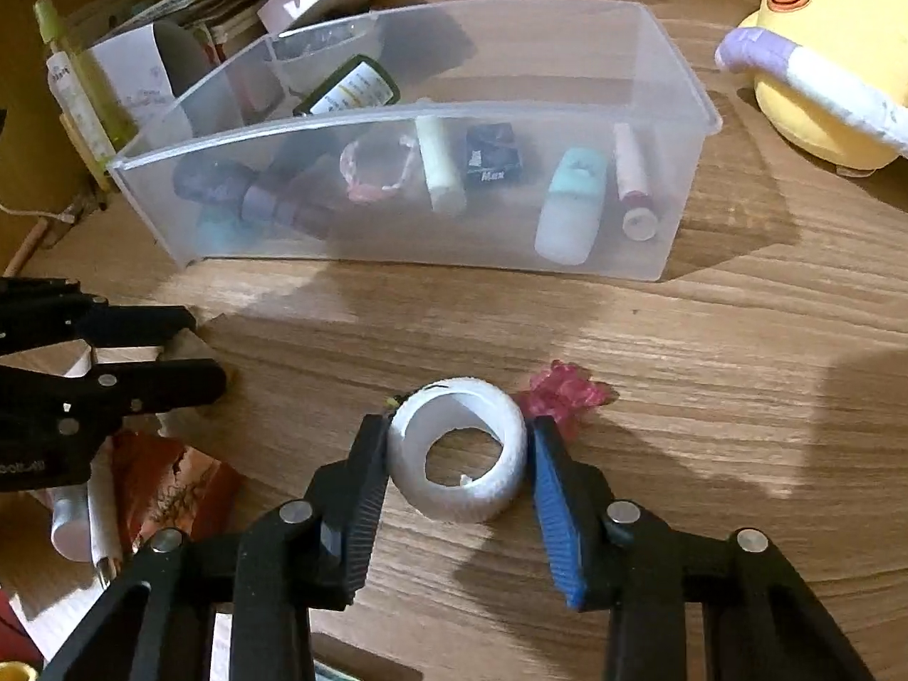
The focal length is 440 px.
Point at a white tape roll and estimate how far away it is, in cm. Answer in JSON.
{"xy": [449, 406], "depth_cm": 12.0}
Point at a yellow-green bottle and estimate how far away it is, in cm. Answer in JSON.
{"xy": [120, 129], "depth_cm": 28.4}
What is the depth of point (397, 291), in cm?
18.0
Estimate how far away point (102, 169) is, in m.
0.300
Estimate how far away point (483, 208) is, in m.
0.152
